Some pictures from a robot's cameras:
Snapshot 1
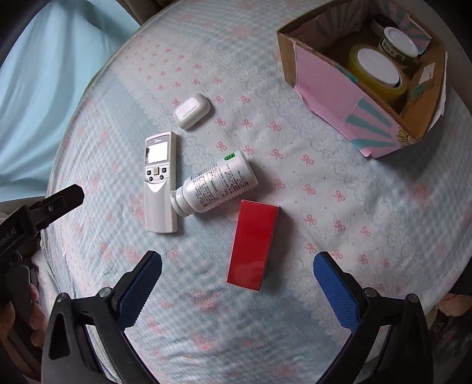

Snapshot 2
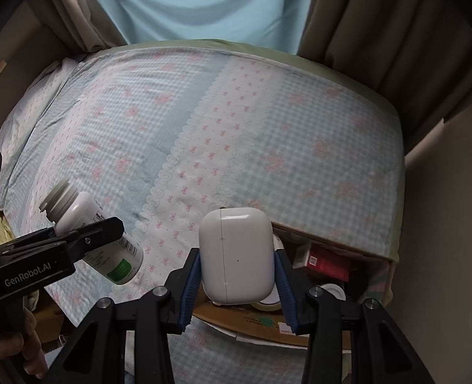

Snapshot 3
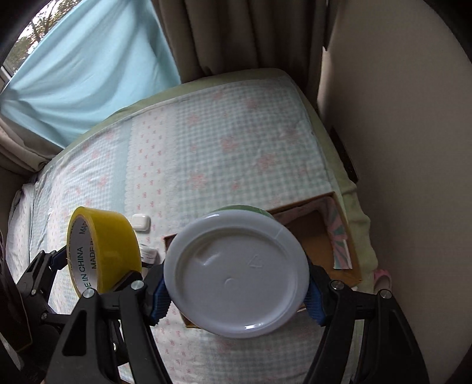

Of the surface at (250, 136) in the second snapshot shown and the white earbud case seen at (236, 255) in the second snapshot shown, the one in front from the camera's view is the white earbud case seen at (236, 255) in the second snapshot shown.
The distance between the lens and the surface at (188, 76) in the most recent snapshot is 57cm.
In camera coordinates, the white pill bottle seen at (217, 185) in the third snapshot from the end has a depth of 20cm.
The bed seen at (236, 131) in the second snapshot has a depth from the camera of 42cm.
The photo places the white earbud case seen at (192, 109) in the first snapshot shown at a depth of 24cm.
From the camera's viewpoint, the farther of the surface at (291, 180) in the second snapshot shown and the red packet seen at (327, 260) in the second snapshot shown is the surface at (291, 180) in the second snapshot shown.
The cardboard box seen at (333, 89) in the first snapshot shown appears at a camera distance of 14cm.
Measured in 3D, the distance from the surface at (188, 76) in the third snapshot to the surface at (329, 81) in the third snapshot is 55cm.
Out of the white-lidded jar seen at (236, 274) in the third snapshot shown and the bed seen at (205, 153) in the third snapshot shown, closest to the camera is the white-lidded jar.
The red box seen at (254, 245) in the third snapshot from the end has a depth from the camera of 19cm.
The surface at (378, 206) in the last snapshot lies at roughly 46cm from the camera.
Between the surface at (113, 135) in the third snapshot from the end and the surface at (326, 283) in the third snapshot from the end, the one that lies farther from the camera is the surface at (113, 135) in the third snapshot from the end.
